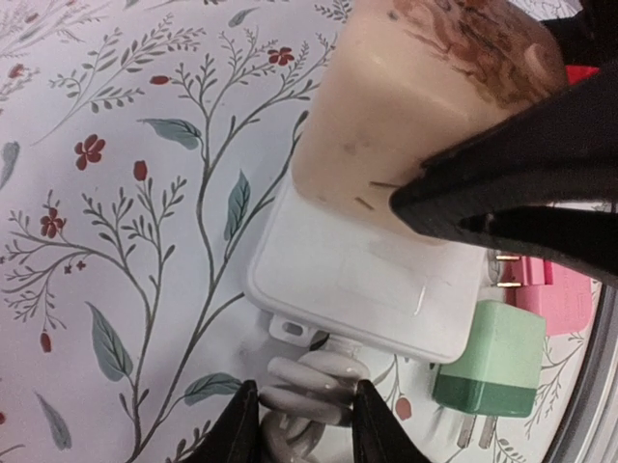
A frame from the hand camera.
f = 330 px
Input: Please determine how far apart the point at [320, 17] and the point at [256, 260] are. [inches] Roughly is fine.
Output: Roughly 6 in.
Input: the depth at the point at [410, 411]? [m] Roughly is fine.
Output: Roughly 0.12 m.
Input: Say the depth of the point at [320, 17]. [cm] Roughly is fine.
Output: Roughly 17 cm.
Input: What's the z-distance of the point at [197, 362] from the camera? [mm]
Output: Roughly 110 mm.
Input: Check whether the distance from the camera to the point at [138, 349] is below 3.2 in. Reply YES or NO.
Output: NO.
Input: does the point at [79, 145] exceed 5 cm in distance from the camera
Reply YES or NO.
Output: YES.
